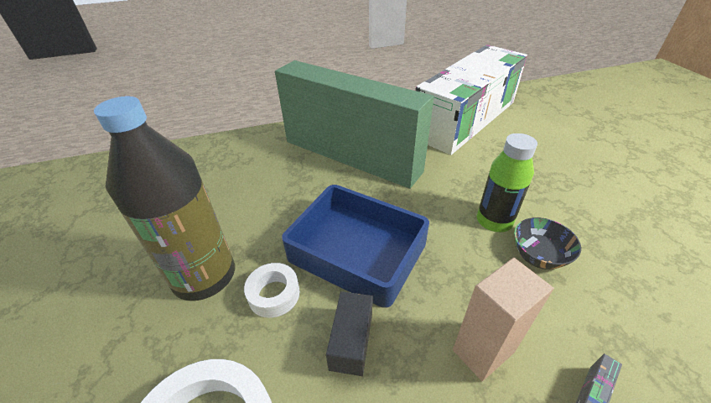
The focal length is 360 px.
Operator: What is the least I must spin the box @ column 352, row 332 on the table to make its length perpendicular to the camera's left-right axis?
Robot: 11°.
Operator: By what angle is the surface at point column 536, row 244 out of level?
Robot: 0°.
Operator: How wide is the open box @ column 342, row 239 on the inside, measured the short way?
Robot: 0.10 m.
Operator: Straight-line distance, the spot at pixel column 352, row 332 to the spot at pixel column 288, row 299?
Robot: 0.08 m.
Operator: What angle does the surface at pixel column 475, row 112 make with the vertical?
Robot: 0°.
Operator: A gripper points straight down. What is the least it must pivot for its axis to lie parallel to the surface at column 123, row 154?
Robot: 28°.
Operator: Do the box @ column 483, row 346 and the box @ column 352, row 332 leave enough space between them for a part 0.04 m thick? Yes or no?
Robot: Yes.
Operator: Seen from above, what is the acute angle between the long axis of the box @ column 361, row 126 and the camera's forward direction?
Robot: 56°.
